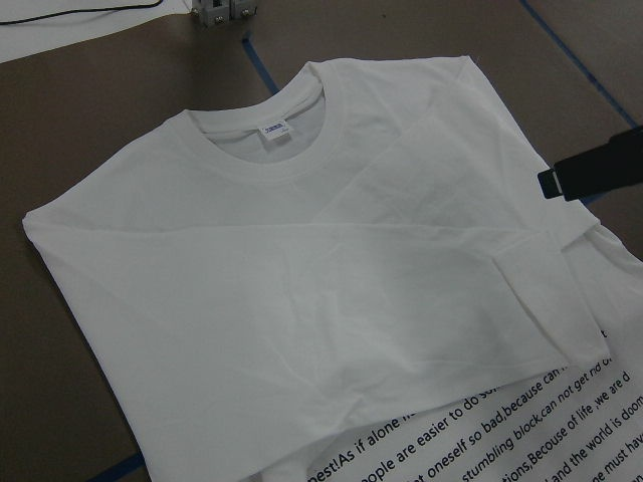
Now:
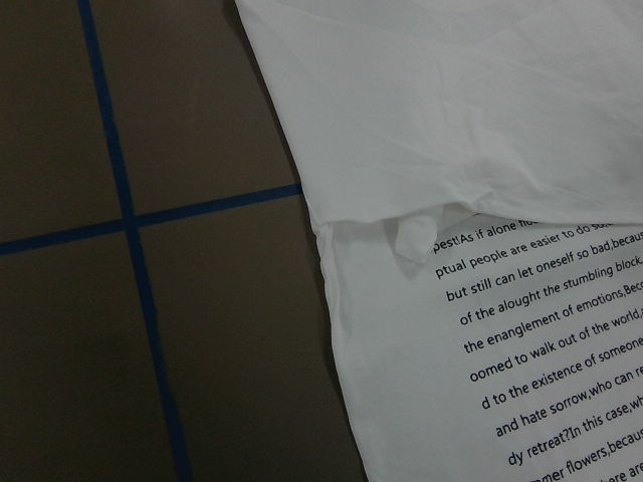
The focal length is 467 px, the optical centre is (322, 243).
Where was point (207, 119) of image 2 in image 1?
[17, 407]
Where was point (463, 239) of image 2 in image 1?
[343, 460]
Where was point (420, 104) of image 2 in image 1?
[267, 308]
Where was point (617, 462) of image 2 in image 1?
out of view
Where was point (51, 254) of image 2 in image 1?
out of view
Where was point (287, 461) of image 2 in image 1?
out of view
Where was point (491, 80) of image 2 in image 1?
[342, 253]
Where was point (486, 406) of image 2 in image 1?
out of view
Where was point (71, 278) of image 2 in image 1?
out of view
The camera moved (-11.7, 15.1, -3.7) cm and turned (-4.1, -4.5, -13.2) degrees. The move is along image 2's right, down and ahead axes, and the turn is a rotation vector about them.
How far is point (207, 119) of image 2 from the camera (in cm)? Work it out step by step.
Same point in image 1: (17, 407)
Lens distortion: small
With the camera's turn undone = (17, 407) rotated by (4.1, 4.5, 13.2) degrees = (48, 299)
Disparity in y = 299 - 119 = 180 px
Pixels from centre = 299 - 243 = 56 px
Depth = (focal length * move down - pixels from centre * move ahead) / disparity = (467 * 15.1 - 56 * (-3.7)) / 180 = (7051.7 - (-207.2)) / 180 = 7258.9 / 180 = 40.3 cm
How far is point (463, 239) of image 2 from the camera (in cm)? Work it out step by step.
Same point in image 1: (343, 460)
Lens distortion: small
With the camera's turn undone = (343, 460) rotated by (4.1, 4.5, 13.2) degrees = (333, 425)
Disparity in y = 425 - 239 = 186 px
Pixels from centre = 425 - 243 = 182 px
Depth = (focal length * move down - pixels from centre * move ahead) / disparity = (467 * 15.1 - 182 * (-3.7)) / 186 = (7051.7 - (-673.4)) / 186 = 7725.1 / 186 = 41.5 cm
